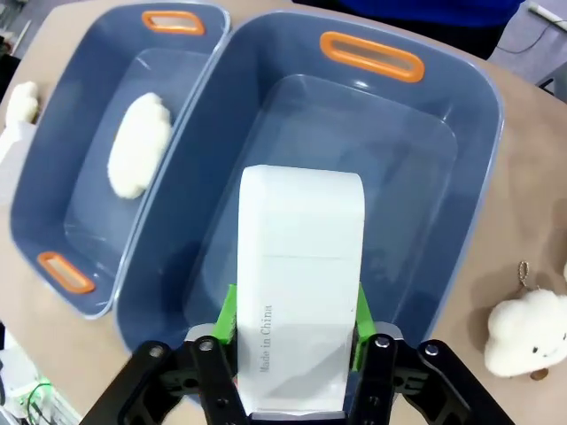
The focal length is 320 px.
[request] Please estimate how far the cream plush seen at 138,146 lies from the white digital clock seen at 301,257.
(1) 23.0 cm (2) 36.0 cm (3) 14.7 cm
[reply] 1
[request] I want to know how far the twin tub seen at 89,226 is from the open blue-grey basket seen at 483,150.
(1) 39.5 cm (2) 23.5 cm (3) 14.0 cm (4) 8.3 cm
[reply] 1
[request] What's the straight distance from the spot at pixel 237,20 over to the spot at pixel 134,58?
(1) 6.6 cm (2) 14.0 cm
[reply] 2
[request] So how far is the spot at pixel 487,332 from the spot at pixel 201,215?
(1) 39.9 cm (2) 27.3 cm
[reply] 2
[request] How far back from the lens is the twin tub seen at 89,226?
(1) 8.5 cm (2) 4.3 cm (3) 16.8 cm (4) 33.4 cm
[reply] 4
